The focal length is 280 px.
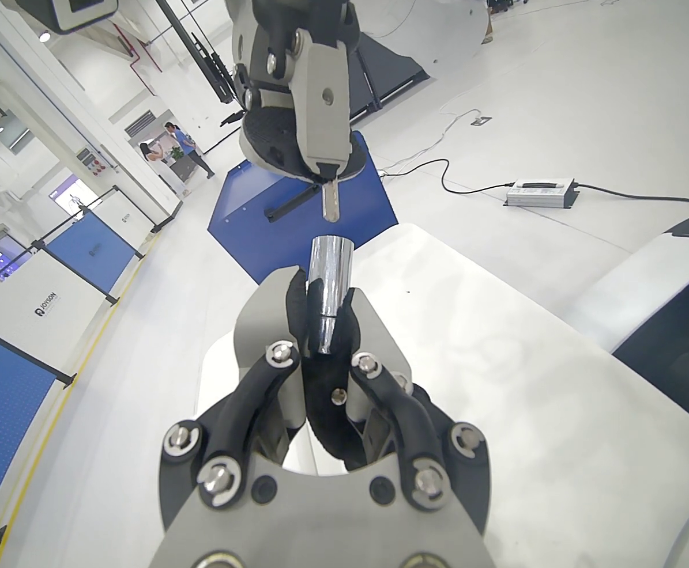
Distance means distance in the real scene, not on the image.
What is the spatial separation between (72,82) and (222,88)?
15.577ft

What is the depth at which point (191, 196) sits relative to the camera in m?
6.342

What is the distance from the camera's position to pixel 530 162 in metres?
1.607

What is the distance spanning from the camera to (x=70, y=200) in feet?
14.688

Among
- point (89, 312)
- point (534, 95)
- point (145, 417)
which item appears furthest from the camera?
point (89, 312)

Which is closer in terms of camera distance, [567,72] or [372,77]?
[567,72]

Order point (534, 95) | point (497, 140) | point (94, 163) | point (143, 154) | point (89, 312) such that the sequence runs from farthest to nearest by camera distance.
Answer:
point (143, 154)
point (94, 163)
point (89, 312)
point (534, 95)
point (497, 140)

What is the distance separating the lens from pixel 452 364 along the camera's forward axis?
0.372 meters

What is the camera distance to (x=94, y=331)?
3.088m

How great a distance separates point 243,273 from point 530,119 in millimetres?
2390

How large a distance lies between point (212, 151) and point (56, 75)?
314.6 cm

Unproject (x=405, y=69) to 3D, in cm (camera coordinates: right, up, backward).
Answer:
(77.8, 274.9, -357.2)

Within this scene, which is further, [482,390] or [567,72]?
[567,72]

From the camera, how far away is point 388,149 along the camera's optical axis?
107.73 inches

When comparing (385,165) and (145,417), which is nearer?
(145,417)

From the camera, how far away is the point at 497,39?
363.7 centimetres

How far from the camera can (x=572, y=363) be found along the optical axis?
30.7 centimetres

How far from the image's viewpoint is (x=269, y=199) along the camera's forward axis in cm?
62.3

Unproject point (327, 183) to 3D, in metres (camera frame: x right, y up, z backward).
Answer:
(-0.008, 0.044, -0.123)

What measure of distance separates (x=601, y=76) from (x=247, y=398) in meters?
2.999

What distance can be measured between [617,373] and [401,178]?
2140 millimetres

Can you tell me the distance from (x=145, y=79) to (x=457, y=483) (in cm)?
794.3

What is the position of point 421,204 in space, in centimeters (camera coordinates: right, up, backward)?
(49.6, 50.9, -182.1)
